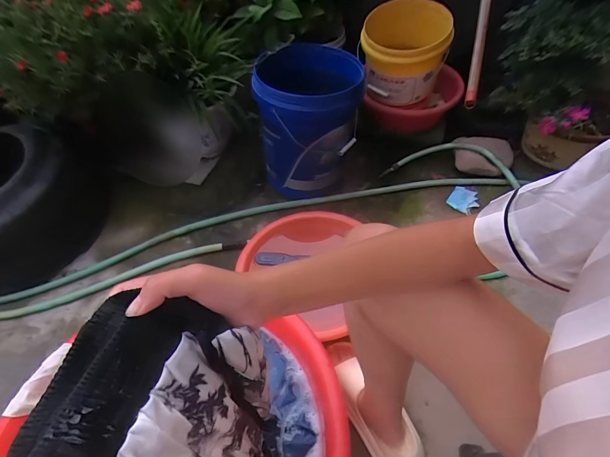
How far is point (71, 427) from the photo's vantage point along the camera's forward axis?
7.71 inches

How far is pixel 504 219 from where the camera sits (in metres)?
0.293

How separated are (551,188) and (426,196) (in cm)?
83.4

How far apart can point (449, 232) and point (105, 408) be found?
1.013 ft

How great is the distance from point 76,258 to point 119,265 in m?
0.148

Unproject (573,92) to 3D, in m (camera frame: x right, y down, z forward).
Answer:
(0.715, -0.362, 0.904)

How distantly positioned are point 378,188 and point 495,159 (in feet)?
1.220

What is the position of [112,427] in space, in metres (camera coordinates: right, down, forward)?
(-0.116, 0.120, 0.205)

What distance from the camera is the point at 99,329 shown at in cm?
23.7

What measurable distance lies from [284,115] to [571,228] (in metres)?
0.718

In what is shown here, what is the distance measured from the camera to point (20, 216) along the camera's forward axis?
88.7 cm

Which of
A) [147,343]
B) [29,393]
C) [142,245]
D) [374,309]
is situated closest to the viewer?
[147,343]

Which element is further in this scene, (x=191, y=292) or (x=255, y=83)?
(x=255, y=83)

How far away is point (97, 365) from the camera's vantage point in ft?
0.708

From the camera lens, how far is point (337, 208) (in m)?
1.066

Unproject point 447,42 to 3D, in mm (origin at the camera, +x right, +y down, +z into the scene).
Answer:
(393, -514, 937)

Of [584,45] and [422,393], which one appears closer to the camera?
[422,393]

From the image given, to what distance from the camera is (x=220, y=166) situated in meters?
1.227

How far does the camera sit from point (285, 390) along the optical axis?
0.629 metres

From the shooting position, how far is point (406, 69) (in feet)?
3.160

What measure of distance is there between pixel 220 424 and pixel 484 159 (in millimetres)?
1072

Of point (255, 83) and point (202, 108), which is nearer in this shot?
point (255, 83)

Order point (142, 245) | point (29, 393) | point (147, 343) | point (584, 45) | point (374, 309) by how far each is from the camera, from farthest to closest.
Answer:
point (142, 245) > point (584, 45) > point (29, 393) > point (374, 309) > point (147, 343)
